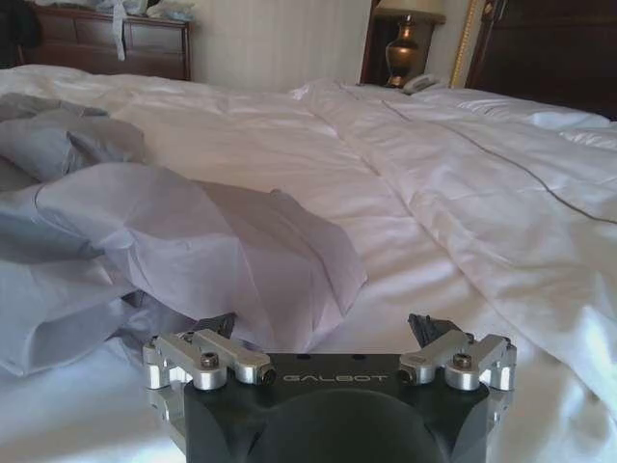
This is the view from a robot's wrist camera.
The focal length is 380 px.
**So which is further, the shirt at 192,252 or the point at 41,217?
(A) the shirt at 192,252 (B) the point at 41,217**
B

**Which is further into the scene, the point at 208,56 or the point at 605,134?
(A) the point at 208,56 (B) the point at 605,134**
A

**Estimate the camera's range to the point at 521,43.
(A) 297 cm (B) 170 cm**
B

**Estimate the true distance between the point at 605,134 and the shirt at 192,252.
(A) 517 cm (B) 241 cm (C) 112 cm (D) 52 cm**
C

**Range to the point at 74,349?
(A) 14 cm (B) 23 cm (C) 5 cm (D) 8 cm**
B

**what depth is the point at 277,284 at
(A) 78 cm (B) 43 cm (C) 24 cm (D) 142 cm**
C

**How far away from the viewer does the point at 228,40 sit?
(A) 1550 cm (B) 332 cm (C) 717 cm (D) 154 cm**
B

